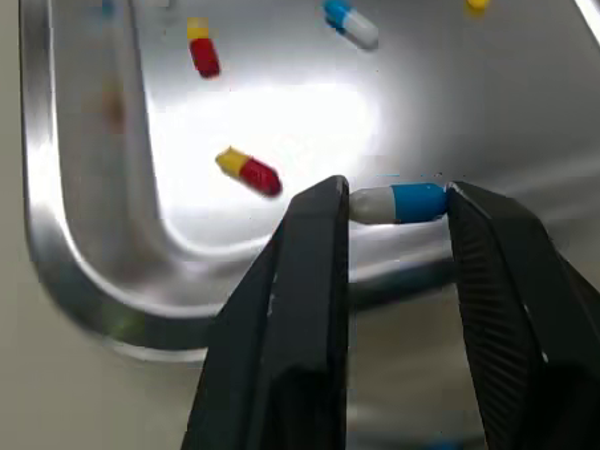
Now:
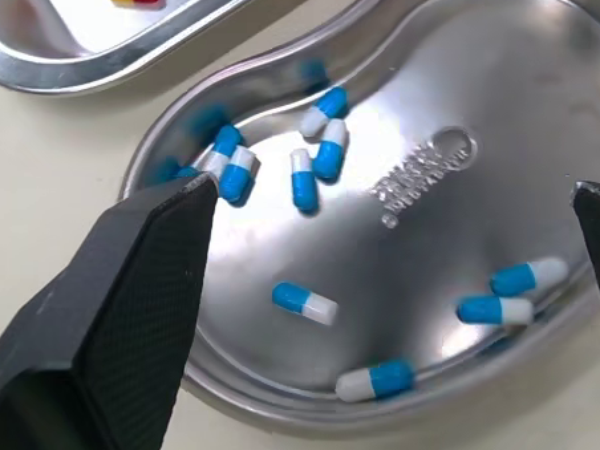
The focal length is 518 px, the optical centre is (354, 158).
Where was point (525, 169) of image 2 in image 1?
out of view
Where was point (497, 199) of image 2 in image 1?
out of view
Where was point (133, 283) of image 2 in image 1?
on the gripper
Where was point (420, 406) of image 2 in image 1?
out of view
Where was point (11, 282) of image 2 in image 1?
out of view
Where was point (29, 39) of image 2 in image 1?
[108, 221]
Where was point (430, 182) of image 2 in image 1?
out of view
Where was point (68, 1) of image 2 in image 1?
[172, 158]
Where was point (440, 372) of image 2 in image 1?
out of view
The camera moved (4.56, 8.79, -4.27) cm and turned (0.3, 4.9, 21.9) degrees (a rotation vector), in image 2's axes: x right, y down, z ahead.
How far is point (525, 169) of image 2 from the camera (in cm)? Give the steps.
Same point in image 1: out of view, so can't triangulate
Depth ≈ 16.7 cm
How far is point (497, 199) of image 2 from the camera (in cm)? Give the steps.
Same point in image 1: out of view, so can't triangulate
Depth ≈ 16.4 cm
